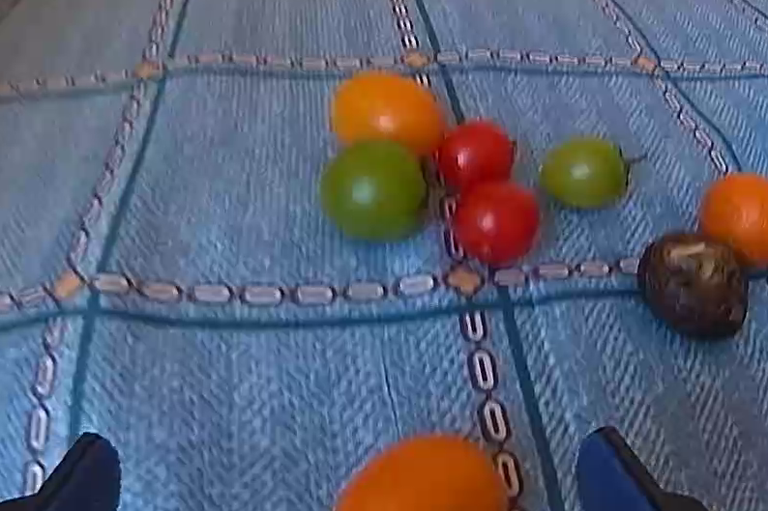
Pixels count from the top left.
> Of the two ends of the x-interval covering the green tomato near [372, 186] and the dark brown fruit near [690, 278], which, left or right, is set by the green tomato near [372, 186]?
Left.
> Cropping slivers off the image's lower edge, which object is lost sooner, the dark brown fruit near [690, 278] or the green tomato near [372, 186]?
The dark brown fruit.
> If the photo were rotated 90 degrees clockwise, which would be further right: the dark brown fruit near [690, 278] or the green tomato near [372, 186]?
The green tomato.
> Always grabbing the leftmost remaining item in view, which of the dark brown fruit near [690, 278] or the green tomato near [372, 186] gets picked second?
The dark brown fruit.
